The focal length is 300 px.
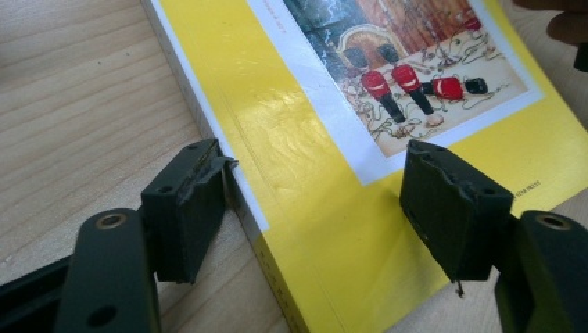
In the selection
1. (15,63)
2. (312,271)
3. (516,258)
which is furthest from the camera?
(15,63)

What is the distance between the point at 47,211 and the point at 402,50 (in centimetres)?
14.8

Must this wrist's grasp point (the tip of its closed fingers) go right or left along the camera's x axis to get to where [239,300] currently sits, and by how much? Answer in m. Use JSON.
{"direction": "left", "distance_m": 0.027}

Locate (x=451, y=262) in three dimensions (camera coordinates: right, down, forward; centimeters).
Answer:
(3.9, 2.4, 7.4)

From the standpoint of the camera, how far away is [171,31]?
119 mm

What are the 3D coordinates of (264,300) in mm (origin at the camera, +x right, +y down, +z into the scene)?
(-9, 42, 94)

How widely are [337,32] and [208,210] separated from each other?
103 mm

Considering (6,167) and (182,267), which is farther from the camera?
(6,167)

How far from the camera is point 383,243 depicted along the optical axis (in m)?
0.091

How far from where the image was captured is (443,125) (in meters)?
0.119

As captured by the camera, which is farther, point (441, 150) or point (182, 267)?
point (441, 150)

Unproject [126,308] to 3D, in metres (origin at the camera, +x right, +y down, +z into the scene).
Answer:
(-0.025, 0.021, 0.045)

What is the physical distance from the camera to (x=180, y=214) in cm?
6.5

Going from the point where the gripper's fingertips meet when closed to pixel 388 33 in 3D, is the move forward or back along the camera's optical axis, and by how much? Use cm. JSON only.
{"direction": "forward", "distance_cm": 2.8}

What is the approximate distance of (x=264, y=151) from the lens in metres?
0.095

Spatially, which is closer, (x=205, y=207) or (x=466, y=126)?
(x=205, y=207)

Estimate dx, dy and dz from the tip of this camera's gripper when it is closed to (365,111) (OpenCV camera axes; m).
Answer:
(0.019, -0.024, 0.011)

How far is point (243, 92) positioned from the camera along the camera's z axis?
0.110m

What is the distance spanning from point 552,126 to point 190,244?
155 mm

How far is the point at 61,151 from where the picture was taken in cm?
10.0

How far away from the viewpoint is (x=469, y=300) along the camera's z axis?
109mm

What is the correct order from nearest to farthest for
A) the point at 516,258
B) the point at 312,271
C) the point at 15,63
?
the point at 516,258, the point at 312,271, the point at 15,63

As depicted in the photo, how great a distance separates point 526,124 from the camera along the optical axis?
129mm

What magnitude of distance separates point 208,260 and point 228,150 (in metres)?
0.036

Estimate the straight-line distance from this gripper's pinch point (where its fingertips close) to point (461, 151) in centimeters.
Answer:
5.5

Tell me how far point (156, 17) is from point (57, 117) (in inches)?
2.19

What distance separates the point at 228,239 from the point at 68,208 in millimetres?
50
